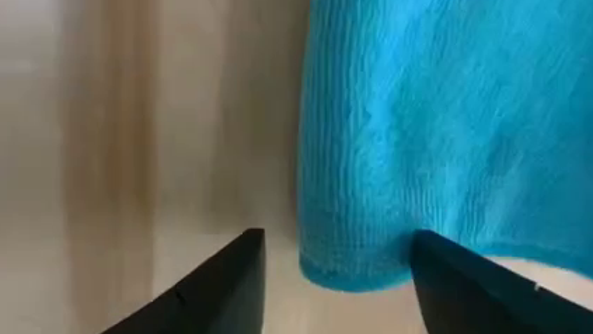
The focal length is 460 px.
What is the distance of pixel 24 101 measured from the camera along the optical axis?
0.282ft

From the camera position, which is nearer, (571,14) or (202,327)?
(202,327)

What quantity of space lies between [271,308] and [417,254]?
0.140ft

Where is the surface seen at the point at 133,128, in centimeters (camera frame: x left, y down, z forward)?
(3.3, -0.8, 9.4)

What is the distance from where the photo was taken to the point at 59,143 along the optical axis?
0.296 feet

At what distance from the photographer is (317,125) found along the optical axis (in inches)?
4.00

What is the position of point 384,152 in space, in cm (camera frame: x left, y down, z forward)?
(-2.1, -0.3, 10.7)

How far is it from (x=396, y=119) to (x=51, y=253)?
8.2 centimetres

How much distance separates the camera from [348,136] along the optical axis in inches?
3.98

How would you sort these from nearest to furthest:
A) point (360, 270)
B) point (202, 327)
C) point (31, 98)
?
point (202, 327), point (31, 98), point (360, 270)

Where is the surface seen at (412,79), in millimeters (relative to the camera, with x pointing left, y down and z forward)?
(-28, -21, 108)

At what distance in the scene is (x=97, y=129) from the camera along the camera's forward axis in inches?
3.61

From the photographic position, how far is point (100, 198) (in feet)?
0.316

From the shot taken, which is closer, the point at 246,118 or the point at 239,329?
the point at 239,329

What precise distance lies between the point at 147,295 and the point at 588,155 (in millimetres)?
128

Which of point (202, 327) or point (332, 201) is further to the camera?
point (332, 201)

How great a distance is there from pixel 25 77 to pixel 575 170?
5.57 inches

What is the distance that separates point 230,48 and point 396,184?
0.050 metres

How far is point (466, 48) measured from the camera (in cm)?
11.1

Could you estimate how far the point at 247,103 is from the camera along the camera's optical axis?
3.93 inches

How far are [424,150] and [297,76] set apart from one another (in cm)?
3.7

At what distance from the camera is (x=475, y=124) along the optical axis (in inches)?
4.67

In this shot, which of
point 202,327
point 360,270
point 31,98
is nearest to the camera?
point 202,327
